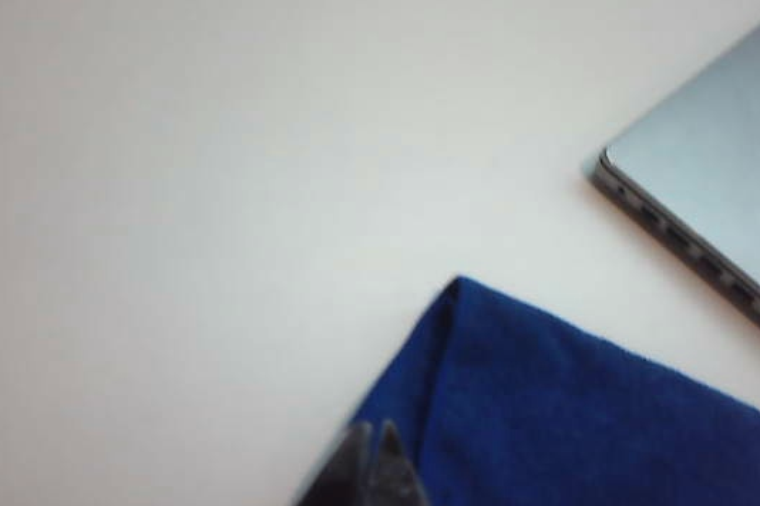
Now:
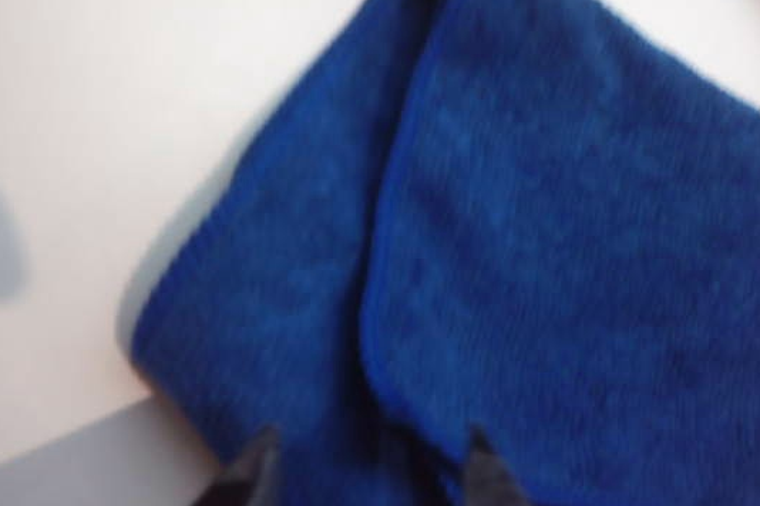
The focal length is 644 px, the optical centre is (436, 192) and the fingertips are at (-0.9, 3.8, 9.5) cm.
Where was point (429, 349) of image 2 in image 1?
out of view
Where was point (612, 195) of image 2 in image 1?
[575, 438]
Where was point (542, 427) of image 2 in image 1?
out of view
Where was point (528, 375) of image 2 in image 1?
out of view
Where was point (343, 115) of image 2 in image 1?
[400, 402]
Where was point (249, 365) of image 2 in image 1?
out of view
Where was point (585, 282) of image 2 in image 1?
[562, 500]
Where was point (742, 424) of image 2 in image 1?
out of view
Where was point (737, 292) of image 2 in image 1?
[678, 503]
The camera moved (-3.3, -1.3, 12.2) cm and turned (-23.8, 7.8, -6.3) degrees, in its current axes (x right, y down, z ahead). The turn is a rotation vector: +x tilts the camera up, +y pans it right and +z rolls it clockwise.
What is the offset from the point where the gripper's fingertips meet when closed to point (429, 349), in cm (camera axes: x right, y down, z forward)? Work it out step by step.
Same point in image 1: out of view, so can't triangulate
Depth ≈ 13.8 cm
Right of the camera = (x - centre x) × depth / focal length = (429 - 436) × 13.8 / 644 = -0.2 cm
Down from the camera = (y - centre y) × depth / focal length = (349 - 192) × 13.8 / 644 = 3.4 cm
Offset = (right, down, depth) - fingertips = (-0.2, 3.4, 13.8) - (-0.9, 3.8, 9.5) = (0.7, -0.4, 4.3) cm
Between the fingers? no
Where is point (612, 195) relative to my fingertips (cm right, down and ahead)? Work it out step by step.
Same point in image 1: (575, 438)
Lens distortion: small
Without the rotation = (575, 438) rotated by (23.8, -7.8, 6.3) degrees = (467, 166)
Parallax in x = 467 - 612 = -145 px
Pixels from centre = 467 - 436 = 31 px
Depth = (focal length × move right - pixels from centre × move ahead) / parallax = (644 × (-3.3) - 31 × 12.2) / (-145) = (-2125.2 - 378.2) / (-145) = -2503.4 / (-145) = 17.3 cm
Right of the camera = (x - centre x) × depth / focal length = (612 - 436) × 17.3 / 644 = 4.7 cm
Down from the camera = (y - centre y) × depth / focal length = (195 - 192) × 17.3 / 644 = 0.1 cm
Offset = (right, down, depth) - fingertips = (4.7, 0.1, 17.3) - (-0.9, 3.8, 9.5) = (5.6, -3.7, 7.8) cm
Between the fingers? no
